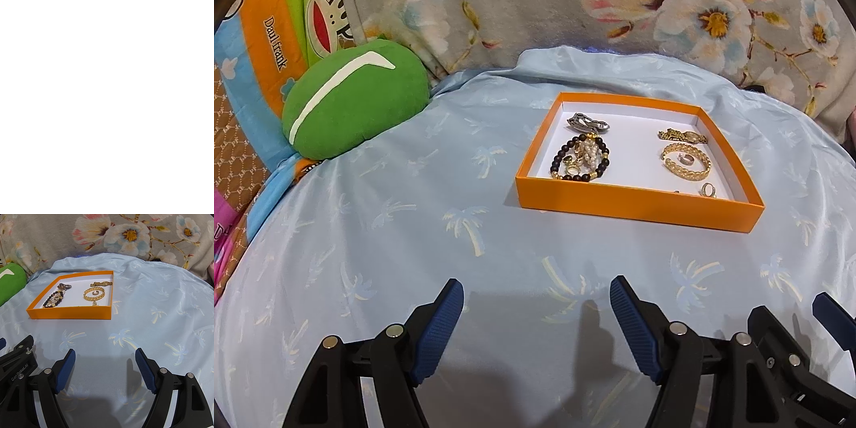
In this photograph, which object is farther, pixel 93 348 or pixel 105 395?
pixel 93 348

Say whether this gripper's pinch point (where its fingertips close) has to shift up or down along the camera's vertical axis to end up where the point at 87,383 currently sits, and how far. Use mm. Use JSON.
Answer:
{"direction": "down", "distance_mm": 38}

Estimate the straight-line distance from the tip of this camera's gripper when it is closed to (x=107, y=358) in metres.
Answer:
0.015

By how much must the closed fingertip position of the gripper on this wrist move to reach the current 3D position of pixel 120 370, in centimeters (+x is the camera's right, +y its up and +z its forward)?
(1.8, -2.5, -0.5)

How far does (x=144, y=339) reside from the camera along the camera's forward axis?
157 millimetres

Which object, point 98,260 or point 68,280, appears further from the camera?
point 98,260

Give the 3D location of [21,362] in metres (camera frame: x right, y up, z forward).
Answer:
(-0.084, -0.040, 0.068)

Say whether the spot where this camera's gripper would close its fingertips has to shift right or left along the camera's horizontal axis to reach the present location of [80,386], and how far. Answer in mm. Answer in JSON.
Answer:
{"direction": "left", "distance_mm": 33}

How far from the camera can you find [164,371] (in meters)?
0.068

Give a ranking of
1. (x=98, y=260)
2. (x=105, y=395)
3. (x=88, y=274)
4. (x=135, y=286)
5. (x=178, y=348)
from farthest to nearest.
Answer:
(x=98, y=260) > (x=88, y=274) > (x=135, y=286) > (x=178, y=348) > (x=105, y=395)

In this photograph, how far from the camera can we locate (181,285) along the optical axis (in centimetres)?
26.8

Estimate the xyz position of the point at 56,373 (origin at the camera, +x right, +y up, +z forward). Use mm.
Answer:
(-41, -43, 69)

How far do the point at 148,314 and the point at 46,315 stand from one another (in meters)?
0.217

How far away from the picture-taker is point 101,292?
269 mm

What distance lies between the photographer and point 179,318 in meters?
0.184

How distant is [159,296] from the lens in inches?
9.61

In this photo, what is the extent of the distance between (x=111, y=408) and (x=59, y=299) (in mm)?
260

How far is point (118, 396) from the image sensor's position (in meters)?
0.098

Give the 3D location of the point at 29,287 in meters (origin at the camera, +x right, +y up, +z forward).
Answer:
(-0.349, 0.156, 0.344)

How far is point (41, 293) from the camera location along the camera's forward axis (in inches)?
9.58

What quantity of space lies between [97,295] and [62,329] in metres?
0.131

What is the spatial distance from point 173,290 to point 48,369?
0.339 meters

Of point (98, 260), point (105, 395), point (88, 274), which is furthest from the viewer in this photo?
point (98, 260)

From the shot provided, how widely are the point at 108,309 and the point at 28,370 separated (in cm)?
15.1

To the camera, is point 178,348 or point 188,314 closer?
point 178,348

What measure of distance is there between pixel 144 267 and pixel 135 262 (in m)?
0.039

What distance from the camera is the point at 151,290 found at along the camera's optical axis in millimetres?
262
